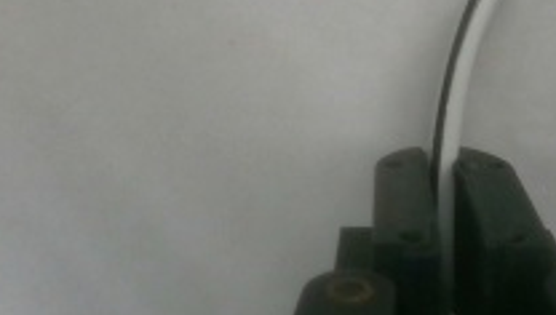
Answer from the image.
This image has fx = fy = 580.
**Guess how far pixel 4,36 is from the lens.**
~136 mm.

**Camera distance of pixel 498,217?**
~73 mm.

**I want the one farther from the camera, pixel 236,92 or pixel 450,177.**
Pixel 236,92.

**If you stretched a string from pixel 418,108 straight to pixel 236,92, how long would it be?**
~38 mm.

